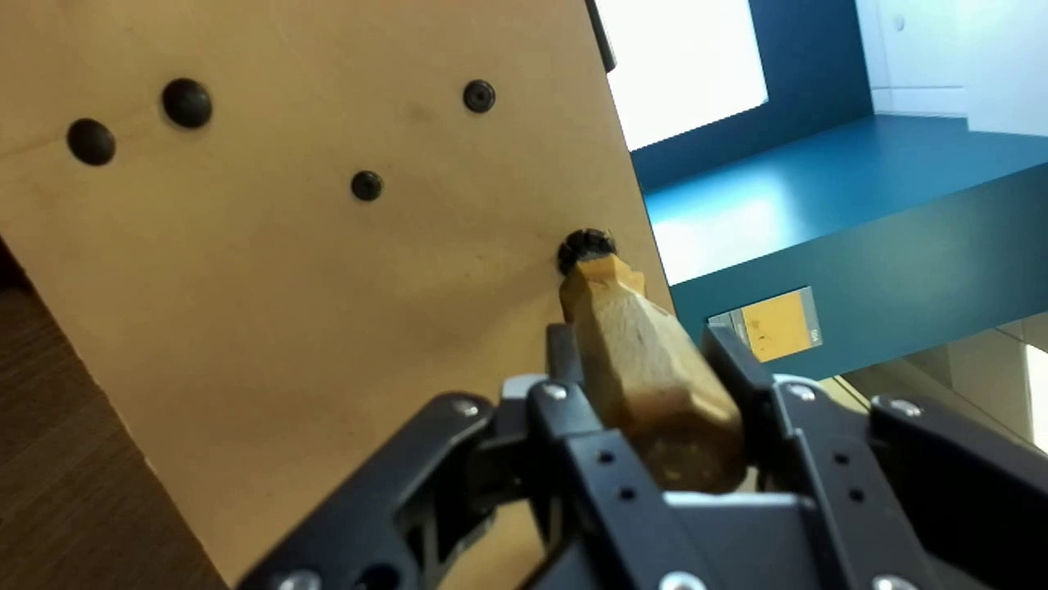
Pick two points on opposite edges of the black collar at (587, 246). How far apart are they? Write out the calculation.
Real size: about 2.9 cm
Endpoints: (557, 259), (612, 236)
Size in pixels = sqrt((612 - 557)^2 + (259 - 236)^2) = 60 px
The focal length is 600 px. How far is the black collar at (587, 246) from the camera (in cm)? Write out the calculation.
Depth = focal length * real size / size in pixels = 600 * 2.9 / 60 = 29.0 cm
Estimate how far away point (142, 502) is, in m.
1.073
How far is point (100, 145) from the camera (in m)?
0.280
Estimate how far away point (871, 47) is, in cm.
323.2
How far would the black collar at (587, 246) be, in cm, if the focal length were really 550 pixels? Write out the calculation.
Depth = focal length * real size / size in pixels = 550 * 2.9 / 60 = 26.6 cm
